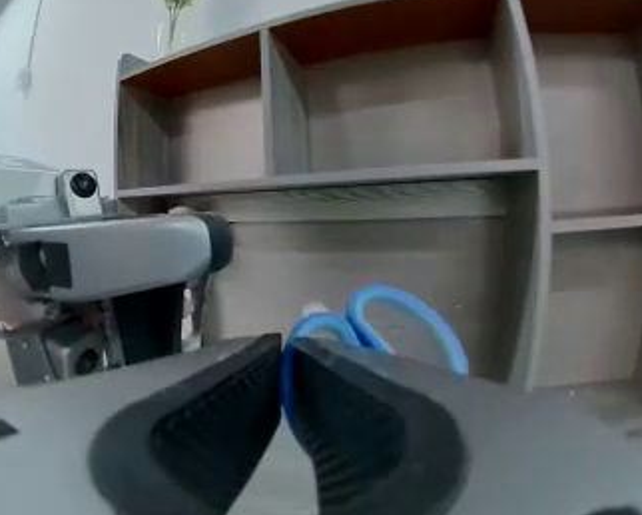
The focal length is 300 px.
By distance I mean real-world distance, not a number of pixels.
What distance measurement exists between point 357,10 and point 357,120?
0.172 meters

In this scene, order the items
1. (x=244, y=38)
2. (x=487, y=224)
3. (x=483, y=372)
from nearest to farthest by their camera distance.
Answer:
(x=244, y=38) → (x=487, y=224) → (x=483, y=372)

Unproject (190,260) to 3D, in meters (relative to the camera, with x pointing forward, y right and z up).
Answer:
(0.102, -0.046, -0.002)

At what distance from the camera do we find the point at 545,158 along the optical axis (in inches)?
10.37

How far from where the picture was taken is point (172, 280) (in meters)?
0.103

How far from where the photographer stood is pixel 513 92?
0.299 meters

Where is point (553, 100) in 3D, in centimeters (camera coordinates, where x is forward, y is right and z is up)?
(34.3, 34.5, 20.9)

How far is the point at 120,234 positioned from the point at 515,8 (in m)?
0.413

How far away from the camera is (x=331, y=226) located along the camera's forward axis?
485 mm

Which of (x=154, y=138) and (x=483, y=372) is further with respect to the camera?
(x=154, y=138)

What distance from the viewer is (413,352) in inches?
18.99

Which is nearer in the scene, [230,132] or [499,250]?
[499,250]

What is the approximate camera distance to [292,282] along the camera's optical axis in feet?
1.742

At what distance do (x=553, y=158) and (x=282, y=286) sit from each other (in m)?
0.477

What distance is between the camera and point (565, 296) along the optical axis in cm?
39.8

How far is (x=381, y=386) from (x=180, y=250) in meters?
0.078

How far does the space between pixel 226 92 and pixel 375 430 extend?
0.579 metres

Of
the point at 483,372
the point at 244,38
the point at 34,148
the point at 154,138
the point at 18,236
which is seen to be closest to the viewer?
the point at 18,236

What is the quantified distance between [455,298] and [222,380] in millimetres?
433

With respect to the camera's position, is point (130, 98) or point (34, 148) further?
point (34, 148)

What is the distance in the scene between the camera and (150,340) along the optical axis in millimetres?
160

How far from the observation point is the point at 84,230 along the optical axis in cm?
9.5

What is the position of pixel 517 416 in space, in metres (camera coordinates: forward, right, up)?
(0.064, 0.046, -0.039)
